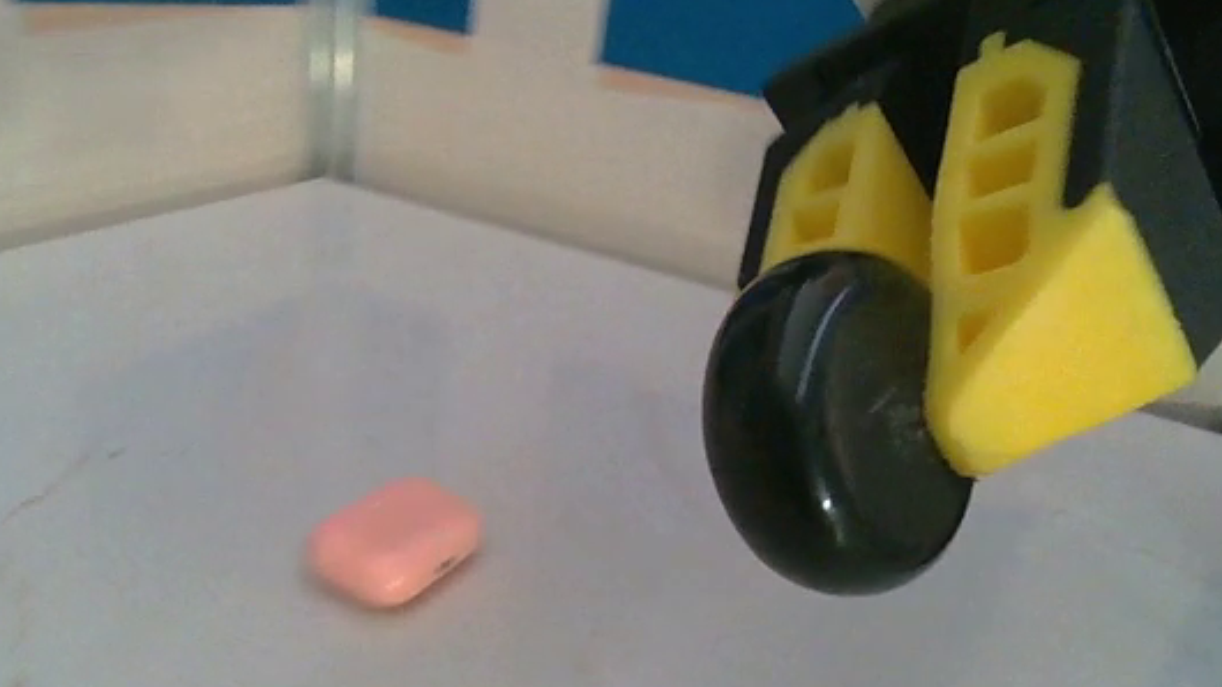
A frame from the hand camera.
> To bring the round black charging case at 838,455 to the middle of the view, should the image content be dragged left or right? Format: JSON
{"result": "left"}
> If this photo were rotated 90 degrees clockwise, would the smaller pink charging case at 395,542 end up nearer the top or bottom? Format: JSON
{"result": "top"}
